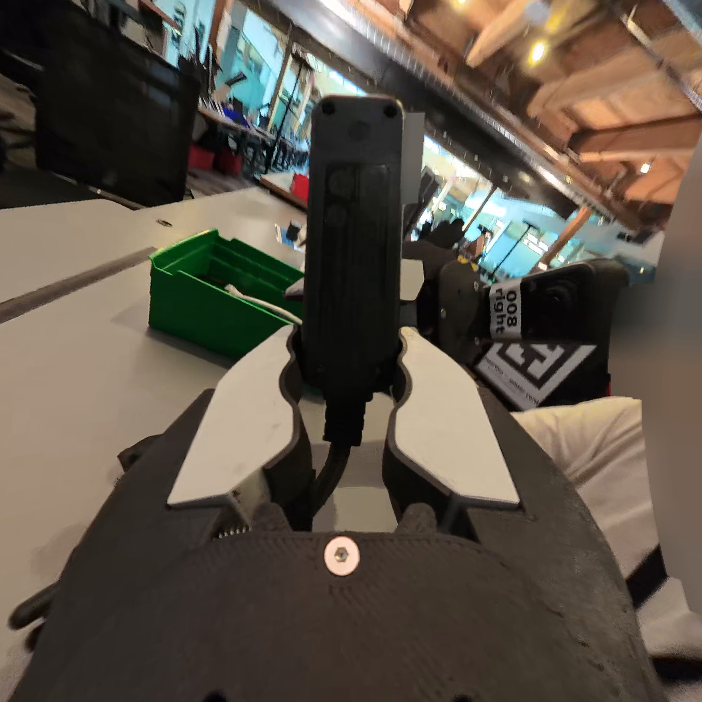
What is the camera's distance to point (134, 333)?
379 millimetres

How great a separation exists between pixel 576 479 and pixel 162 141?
171.8cm

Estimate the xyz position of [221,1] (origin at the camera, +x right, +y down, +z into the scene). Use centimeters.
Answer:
(-195.9, -526.6, 444.0)

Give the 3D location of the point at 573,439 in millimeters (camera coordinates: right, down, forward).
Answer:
(282, 112, 375)

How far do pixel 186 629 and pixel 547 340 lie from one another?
19.8cm

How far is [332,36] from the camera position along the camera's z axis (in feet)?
15.394

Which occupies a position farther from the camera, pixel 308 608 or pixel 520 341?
pixel 520 341

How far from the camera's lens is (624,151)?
4128 millimetres

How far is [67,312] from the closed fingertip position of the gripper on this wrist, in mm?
400

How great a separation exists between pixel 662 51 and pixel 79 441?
492.7 cm

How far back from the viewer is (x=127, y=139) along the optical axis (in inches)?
46.36

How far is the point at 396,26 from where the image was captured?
14.129 feet

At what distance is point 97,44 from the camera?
1038mm

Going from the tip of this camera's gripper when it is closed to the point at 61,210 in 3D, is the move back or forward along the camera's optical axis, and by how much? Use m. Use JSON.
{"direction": "forward", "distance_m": 0.367}

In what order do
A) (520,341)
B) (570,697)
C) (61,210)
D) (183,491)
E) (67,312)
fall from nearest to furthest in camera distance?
(570,697)
(183,491)
(520,341)
(67,312)
(61,210)

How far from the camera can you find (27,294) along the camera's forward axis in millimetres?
346

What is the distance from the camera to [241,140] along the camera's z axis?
4.660 meters

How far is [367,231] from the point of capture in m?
0.109

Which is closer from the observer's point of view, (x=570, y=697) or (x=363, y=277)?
(x=570, y=697)

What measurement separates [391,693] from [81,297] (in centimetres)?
50.6

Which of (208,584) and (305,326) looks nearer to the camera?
(208,584)

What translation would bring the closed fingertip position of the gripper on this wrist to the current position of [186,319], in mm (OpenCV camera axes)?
(-218, -33, 246)

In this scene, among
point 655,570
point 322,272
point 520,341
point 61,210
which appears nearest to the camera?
point 322,272

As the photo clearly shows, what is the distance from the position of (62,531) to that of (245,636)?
0.265 m

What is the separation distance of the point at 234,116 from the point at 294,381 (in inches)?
225.76

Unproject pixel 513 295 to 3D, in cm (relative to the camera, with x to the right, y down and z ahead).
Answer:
(10.9, -3.7, 19.8)

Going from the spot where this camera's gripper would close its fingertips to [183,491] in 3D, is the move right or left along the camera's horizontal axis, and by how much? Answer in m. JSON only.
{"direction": "left", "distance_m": 0.036}
